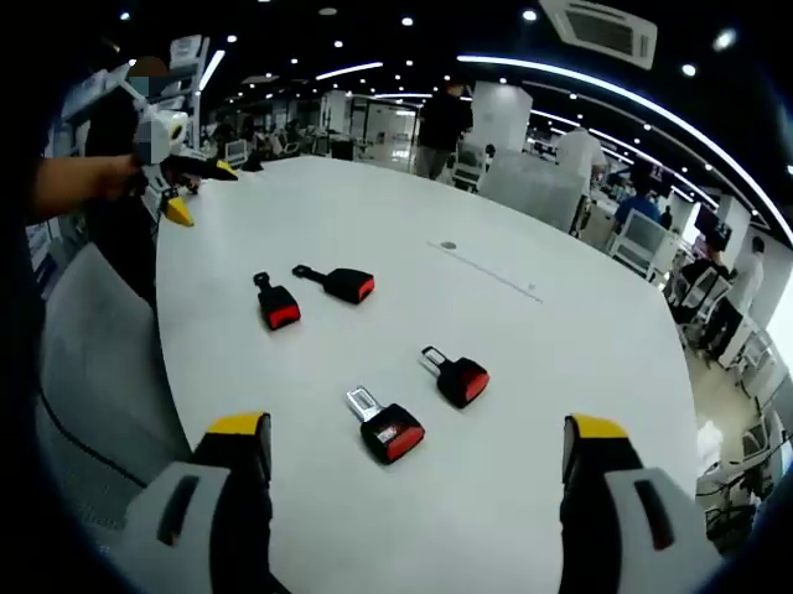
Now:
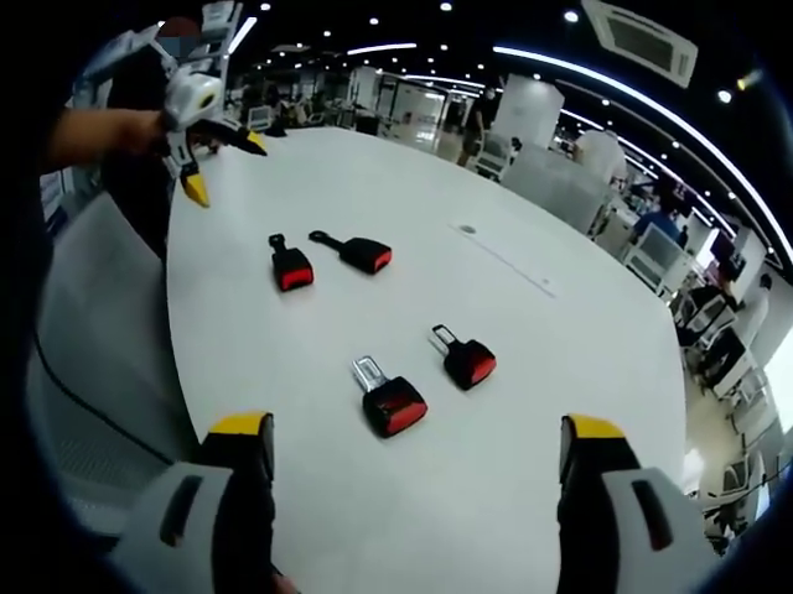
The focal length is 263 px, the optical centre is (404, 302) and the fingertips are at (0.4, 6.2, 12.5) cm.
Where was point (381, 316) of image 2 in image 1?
[369, 344]
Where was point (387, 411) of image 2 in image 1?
[384, 438]
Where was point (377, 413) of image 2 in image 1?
[375, 442]
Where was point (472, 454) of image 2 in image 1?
[474, 470]
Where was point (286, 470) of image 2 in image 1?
[291, 500]
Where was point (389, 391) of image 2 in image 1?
[385, 419]
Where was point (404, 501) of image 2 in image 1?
[411, 523]
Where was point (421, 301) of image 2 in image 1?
[408, 324]
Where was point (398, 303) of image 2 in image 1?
[385, 330]
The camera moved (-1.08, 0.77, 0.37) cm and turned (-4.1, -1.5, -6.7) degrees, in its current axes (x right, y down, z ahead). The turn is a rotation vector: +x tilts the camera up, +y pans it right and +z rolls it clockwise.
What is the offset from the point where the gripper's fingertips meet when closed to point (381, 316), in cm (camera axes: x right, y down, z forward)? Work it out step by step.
Same point in image 1: (369, 344)
Lens distortion: small
Corrected for the turn = (369, 344) rotated by (4.1, 1.5, 6.7) degrees = (373, 321)
Parallax in x = 373 − 381 = -8 px, too small to triangulate
Depth ≈ 33.5 cm
Right of the camera = (x − centre x) × depth / focal length = (381 − 404) × 33.5 / 263 = -2.9 cm
Down from the camera = (y − centre y) × depth / focal length = (316 − 302) × 33.5 / 263 = 1.8 cm
Offset = (right, down, depth) − fingertips = (-2.9, 1.8, 33.5) − (0.4, 6.2, 12.5) = (-3.3, -4.4, 21.0) cm
If I closed now, would that point be between the fingertips? no
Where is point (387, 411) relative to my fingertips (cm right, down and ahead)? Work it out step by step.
Same point in image 1: (384, 438)
Lens distortion: too large to triangulate
Depth ≈ 22.0 cm
Right of the camera ≈ -1.6 cm
Down from the camera ≈ 9.7 cm
Offset = (right, down, depth) − fingertips = (-1.6, 9.7, 22.0) − (0.4, 6.2, 12.5) = (-2.0, 3.5, 9.5) cm
If I closed now, would that point be between the fingertips? no
